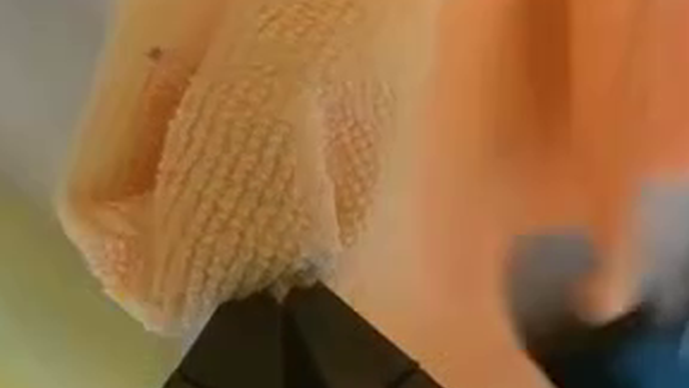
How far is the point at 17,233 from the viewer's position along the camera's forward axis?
0.22m

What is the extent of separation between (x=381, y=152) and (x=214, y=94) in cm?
2.4

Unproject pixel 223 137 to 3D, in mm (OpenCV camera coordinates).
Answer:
(-15, -7, 97)

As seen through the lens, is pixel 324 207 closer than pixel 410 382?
No

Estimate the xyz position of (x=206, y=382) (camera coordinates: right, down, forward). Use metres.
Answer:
(-0.013, 0.017, 0.071)

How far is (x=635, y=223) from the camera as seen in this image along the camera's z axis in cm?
26.7

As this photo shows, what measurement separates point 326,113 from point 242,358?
36 millimetres

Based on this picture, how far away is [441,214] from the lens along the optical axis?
22.6 cm

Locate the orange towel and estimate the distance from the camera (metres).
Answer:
[252, 204], 0.096 metres

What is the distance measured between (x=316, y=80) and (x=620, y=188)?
175mm

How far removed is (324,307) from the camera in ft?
0.31

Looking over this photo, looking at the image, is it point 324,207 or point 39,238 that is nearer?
point 324,207

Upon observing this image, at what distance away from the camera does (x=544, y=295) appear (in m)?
0.28

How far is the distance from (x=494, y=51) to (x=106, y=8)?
0.10 metres

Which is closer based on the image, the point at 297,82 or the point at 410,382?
the point at 410,382

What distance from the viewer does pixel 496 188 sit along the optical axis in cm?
23.7

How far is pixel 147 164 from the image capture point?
10.6 centimetres

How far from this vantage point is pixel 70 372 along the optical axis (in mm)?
205
